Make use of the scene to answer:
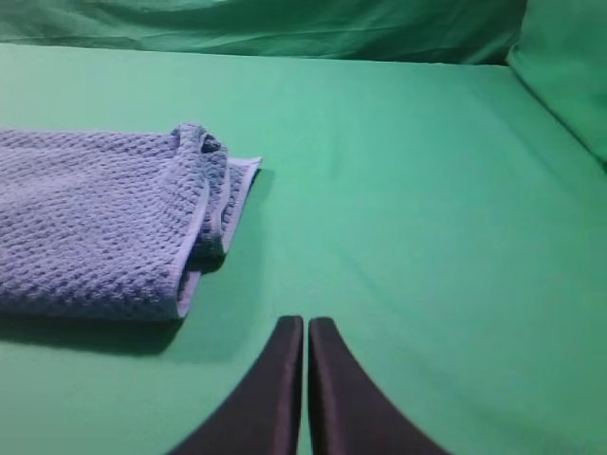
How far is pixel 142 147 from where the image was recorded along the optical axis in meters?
0.389

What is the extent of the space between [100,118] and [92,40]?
30.2cm

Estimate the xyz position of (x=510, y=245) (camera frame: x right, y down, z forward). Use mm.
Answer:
(152, 22, 344)

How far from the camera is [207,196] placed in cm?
33.4

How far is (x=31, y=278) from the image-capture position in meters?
0.276

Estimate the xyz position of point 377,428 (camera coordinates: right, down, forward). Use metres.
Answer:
(0.011, 0.032, 0.071)

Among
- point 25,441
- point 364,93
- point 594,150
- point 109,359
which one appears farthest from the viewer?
point 364,93

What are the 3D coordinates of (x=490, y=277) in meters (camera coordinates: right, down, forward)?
(0.127, 0.042, 0.318)

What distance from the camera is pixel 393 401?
0.245 m

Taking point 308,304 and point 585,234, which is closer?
point 308,304

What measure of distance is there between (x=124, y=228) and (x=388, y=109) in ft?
1.100

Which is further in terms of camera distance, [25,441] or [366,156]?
[366,156]

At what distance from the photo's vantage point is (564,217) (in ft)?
1.218

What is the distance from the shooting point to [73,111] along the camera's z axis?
528 mm

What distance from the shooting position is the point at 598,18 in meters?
0.445

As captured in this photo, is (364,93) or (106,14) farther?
(106,14)

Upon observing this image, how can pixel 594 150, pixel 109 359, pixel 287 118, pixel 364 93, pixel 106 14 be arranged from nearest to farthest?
pixel 109 359 → pixel 594 150 → pixel 287 118 → pixel 364 93 → pixel 106 14

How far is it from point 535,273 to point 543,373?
0.273ft

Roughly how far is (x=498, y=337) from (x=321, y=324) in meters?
0.206

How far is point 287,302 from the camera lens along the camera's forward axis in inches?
11.78

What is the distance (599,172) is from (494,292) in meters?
0.205

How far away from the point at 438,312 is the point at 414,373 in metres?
0.050

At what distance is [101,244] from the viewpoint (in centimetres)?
29.9
